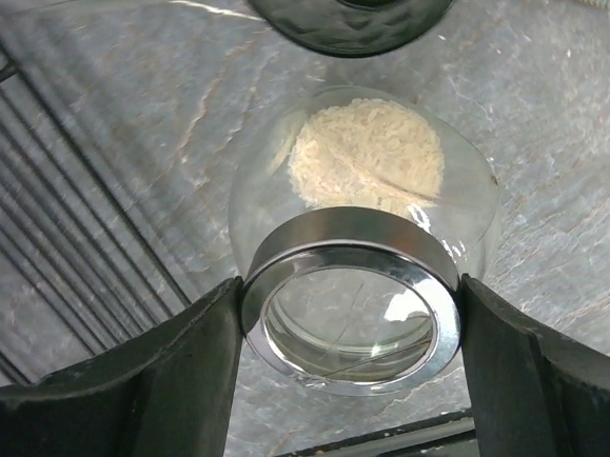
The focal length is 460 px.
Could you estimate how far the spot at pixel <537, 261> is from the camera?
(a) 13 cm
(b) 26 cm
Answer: (b) 26 cm
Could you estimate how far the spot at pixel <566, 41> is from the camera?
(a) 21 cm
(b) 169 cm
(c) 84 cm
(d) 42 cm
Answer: (a) 21 cm
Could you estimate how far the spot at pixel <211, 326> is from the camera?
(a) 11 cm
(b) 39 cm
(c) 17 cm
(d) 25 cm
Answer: (a) 11 cm
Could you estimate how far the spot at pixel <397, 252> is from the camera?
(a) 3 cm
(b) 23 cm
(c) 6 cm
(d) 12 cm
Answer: (d) 12 cm
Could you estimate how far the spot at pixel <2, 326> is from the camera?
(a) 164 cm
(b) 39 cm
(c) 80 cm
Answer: (b) 39 cm
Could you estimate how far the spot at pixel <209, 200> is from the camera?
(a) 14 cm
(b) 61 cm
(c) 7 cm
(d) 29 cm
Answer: (d) 29 cm
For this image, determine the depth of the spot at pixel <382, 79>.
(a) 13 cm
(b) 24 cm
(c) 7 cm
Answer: (b) 24 cm
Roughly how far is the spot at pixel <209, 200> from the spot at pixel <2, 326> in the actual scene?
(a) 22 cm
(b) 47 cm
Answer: (a) 22 cm
